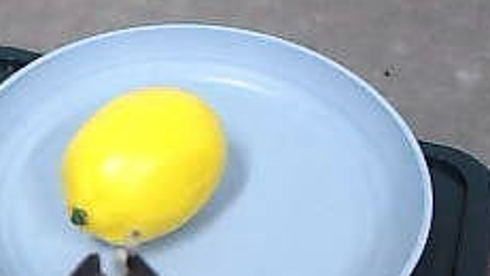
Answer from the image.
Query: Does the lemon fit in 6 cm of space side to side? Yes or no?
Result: No.
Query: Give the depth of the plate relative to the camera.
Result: 40.3 cm.
